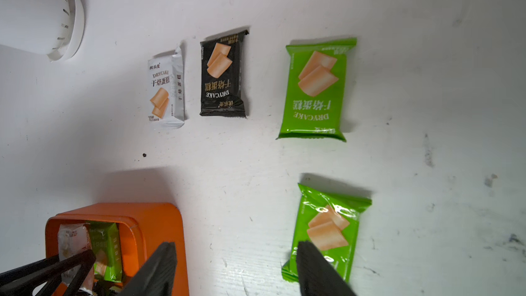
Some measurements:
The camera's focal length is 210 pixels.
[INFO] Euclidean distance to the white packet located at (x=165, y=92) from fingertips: 0.19m
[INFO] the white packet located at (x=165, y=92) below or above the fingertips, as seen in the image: above
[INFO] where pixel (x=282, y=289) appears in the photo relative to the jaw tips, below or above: below
